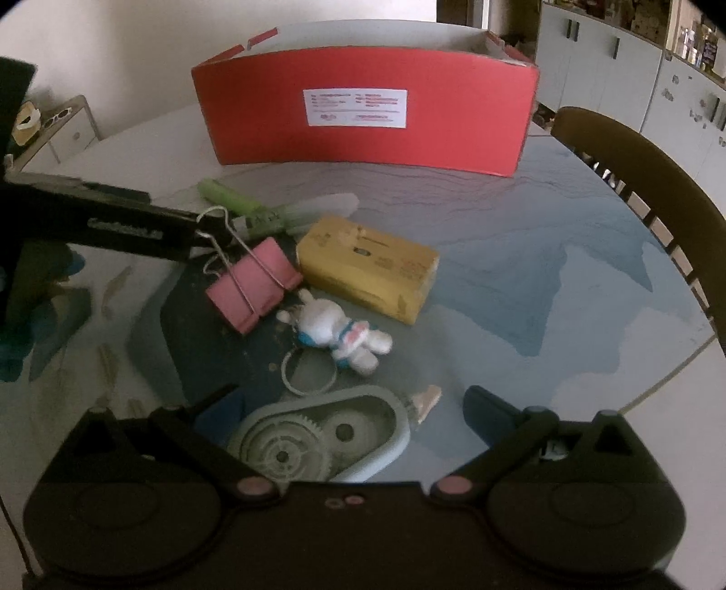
Question: In terms of distance from the camera, does the grey-green correction tape dispenser near (318, 436) exceed the pink binder clip near (254, 282)? Return JSON.
Answer: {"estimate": false}

Question: Depth of the white bunny keychain near (340, 336) from the viewer? Report lengths in cm. Return JSON.
Answer: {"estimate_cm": 15.7}

Question: i need the depth for the spot at pixel (198, 356)
Report lengths in cm. Return JSON.
Answer: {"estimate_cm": 17.3}

Question: Can you estimate how far the white bunny keychain near (340, 336) is from the grey-green correction tape dispenser near (318, 436)? Report lengths in cm. Return JSON.
Answer: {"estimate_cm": 4.7}

Question: What distance is the spot at pixel (319, 339) from the camera at? Report lengths in cm. Return JSON.
Answer: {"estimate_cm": 16.0}

Question: How far from the camera would you say the spot at pixel (455, 77) is? Report lengths in cm. Return JSON.
Answer: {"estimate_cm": 19.0}

Question: Camera distance of the spot at pixel (313, 421)? Report lengths in cm. Return JSON.
Answer: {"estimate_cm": 14.7}

Question: am i right that the spot at pixel (547, 425) is further from camera than the spot at pixel (222, 54)
Return JSON.
Answer: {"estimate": false}

